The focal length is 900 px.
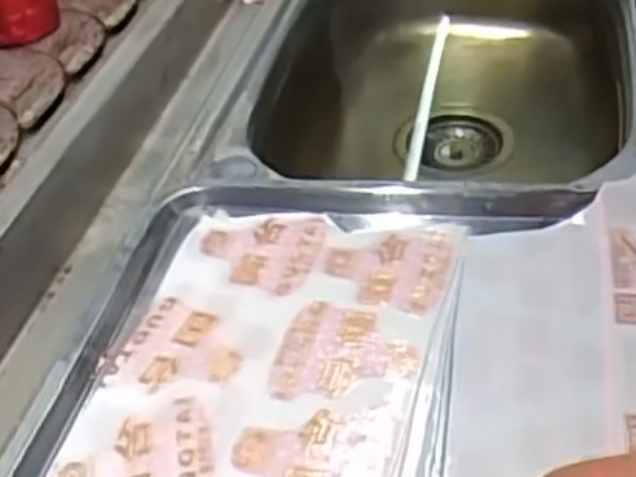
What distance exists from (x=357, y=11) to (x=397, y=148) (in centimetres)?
22.9

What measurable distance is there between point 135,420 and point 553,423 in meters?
0.21

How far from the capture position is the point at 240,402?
1.548 ft

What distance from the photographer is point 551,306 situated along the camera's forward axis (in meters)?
0.50

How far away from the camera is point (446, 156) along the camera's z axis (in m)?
0.77

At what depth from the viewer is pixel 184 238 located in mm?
590

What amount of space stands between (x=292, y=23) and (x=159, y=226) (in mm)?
341

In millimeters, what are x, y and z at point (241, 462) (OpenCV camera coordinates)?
(-35, 107, 441)

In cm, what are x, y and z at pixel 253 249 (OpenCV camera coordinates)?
(-3.8, 0.6, 56.5)

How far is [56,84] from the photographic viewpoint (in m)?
0.70

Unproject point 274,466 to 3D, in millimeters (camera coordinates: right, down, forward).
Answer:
(-20, 108, 438)

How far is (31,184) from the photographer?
592 mm

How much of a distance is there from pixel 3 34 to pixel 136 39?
0.11 metres

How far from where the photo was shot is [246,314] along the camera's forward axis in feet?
1.72

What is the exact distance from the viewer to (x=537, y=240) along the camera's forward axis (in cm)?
54.4

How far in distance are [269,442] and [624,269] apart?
0.735ft

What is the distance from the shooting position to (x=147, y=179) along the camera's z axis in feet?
2.35

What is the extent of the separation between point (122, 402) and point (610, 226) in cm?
29.8
